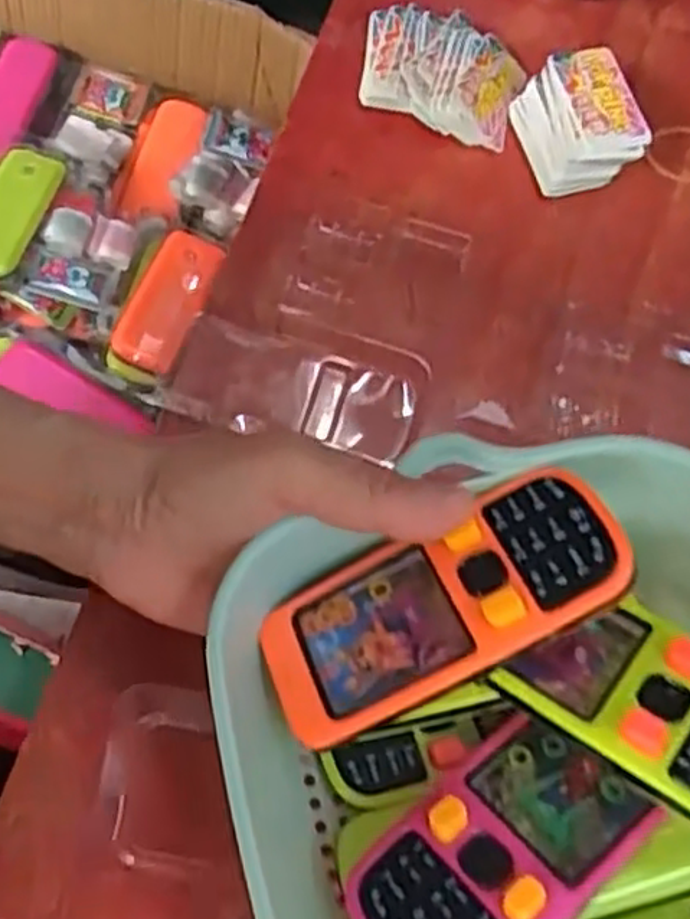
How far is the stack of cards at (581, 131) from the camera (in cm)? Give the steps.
Edge pixels: (547, 59), (607, 184)
Real size parallel to the image plane ≈ 6.4 cm
Size in the image = √((607 − 547)² + (184 − 59)²) = 139 px
Focal length ≈ 900 px
Depth = focal length × real size / size in the image = 900 × 6.4 / 139 = 41.4 cm
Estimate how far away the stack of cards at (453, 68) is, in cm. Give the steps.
Edge pixels: (366, 29), (524, 85)
Real size parallel to the image plane ≈ 8.0 cm
Size in the image = √((524 − 366)² + (85 − 29)²) = 168 px
Depth = focal length × real size / size in the image = 900 × 8.0 / 168 = 42.9 cm
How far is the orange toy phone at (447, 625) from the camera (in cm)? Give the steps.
Edge pixels: (275, 694), (617, 519)
Real size parallel to the image plane ≈ 10.8 cm
Size in the image = √((617 − 275)² + (694 − 519)²) = 384 px
Depth = focal length × real size / size in the image = 900 × 10.8 / 384 = 25.3 cm
